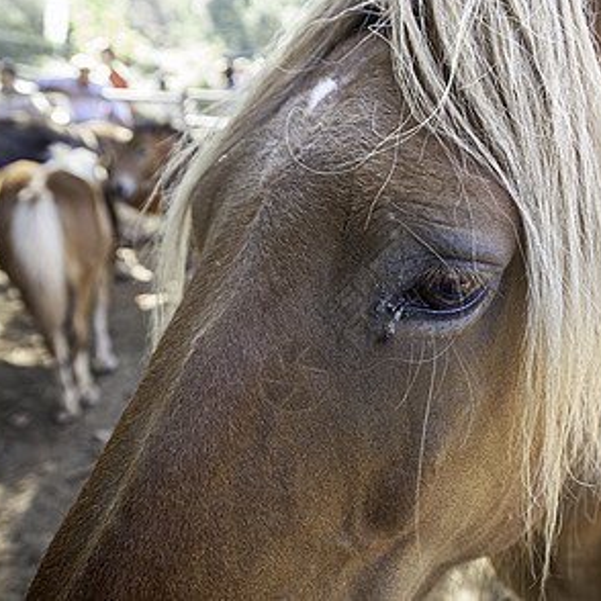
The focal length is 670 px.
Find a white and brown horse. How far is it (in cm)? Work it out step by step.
Location: (58, 260)
Endpoints: (37, 162), (86, 403)
Span in the image = sqrt((86 - 37)^2 + (403 - 162)^2) = 246 px
Actual span: about 115.0 cm
Distance = focal length * actual span / span in the image = 670 * 115.0 / 246 = 313.2 cm
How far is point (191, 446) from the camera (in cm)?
86.1
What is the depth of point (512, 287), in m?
0.976
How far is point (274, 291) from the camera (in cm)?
89.6
